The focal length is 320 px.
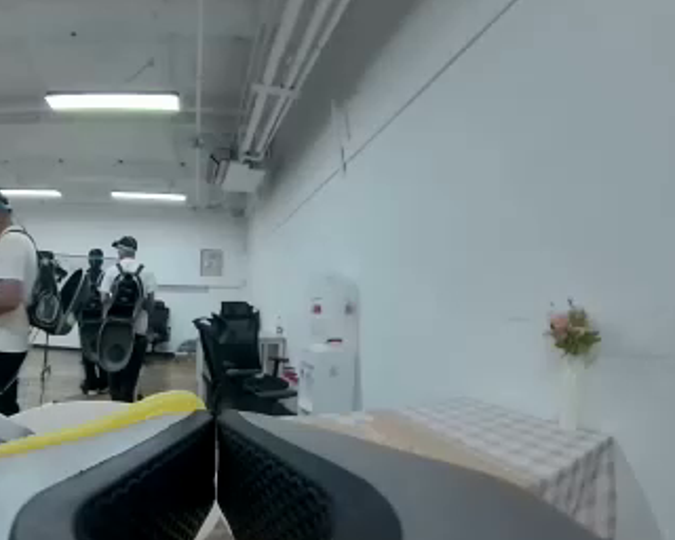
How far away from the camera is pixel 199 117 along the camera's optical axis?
9.104 feet

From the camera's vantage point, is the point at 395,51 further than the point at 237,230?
No

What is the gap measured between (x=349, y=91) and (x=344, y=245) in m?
1.165

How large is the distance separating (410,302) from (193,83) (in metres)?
3.135

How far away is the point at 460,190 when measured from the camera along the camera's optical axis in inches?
53.90

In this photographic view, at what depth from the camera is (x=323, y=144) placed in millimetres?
2729

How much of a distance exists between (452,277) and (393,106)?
1.031 meters

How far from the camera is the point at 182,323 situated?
4.721 meters

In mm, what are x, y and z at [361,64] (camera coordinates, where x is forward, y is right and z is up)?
(2059, 249, 1418)

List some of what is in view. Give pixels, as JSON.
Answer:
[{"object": "corn", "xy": [93, 425]}]

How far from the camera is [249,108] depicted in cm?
270.8

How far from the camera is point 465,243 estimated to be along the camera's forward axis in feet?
4.466

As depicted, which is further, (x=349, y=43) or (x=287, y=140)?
(x=287, y=140)

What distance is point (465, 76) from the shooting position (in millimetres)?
1274

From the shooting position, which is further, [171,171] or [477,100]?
[171,171]

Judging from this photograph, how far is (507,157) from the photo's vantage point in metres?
1.143

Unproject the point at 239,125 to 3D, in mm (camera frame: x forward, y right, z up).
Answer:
(3482, -1097, 1759)

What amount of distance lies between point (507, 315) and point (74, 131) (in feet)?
15.820
